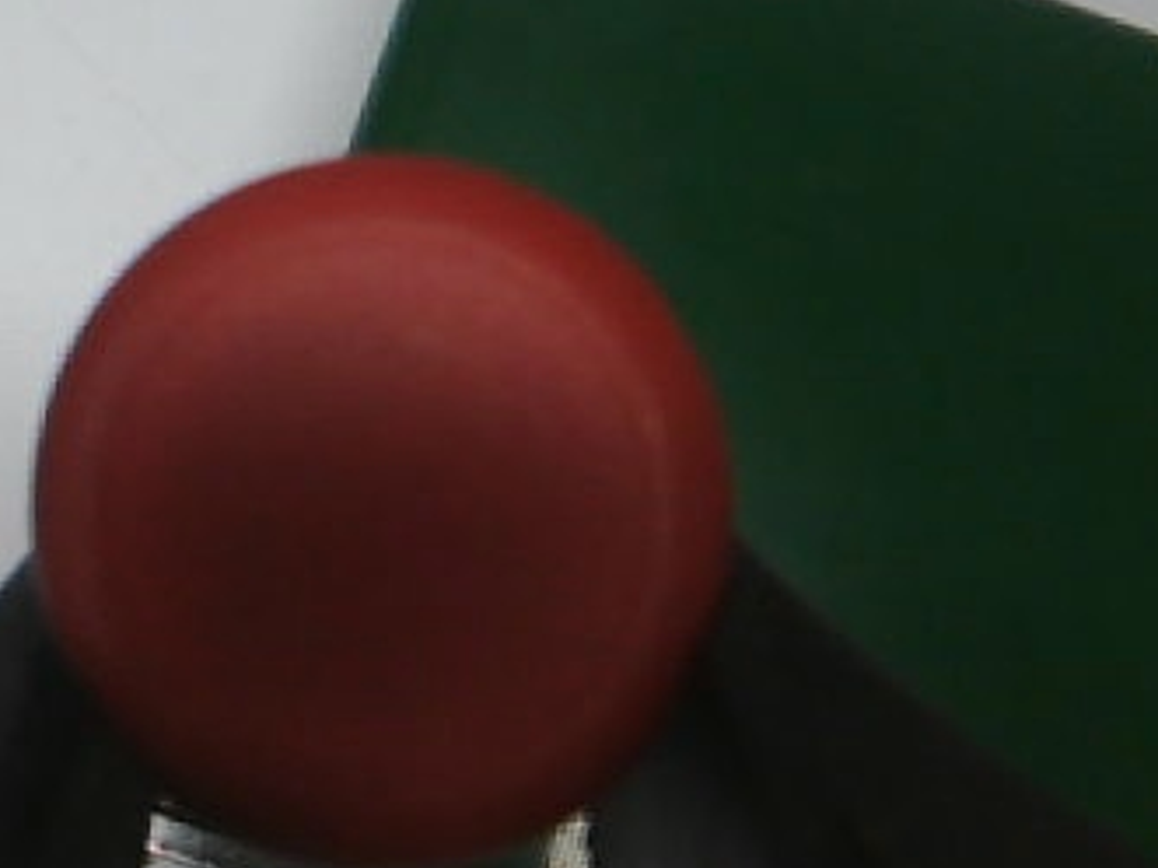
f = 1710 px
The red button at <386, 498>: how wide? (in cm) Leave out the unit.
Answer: 3.8
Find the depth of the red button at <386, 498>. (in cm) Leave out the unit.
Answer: 9.2
